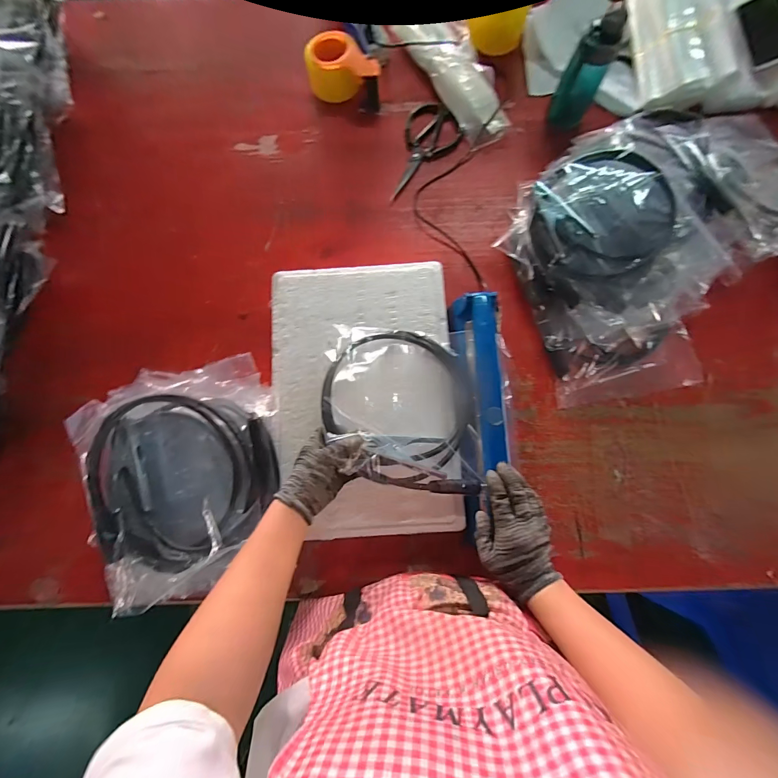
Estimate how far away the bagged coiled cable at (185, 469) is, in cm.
52.9
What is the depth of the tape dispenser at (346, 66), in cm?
72.7
